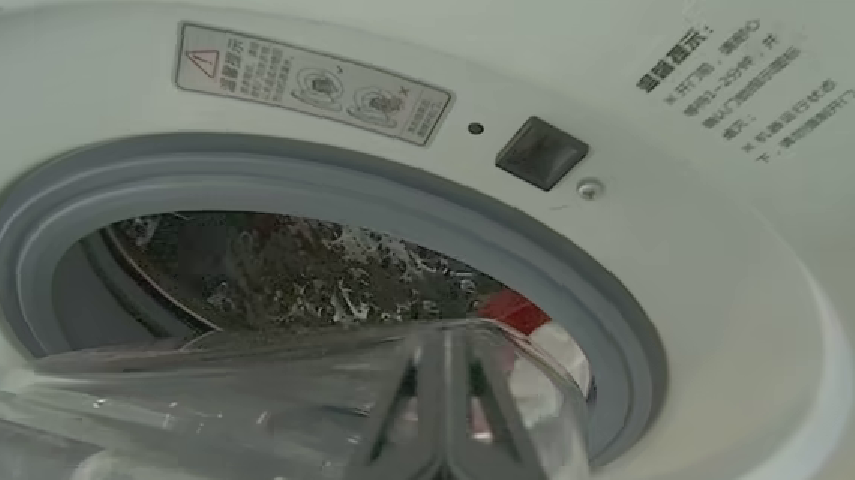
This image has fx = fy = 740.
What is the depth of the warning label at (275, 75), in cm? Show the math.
True size ≈ 7.6 cm
Endpoints: (177, 52), (443, 115)
Apparent size = √((443 - 177)² + (115 - 52)²) = 273 px
Distance from the camera = focal length · true size / apparent size = 740 · 7.6 / 273 = 20.6 cm
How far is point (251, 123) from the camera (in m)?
0.225
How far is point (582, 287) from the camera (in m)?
0.262
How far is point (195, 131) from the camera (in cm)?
22.8
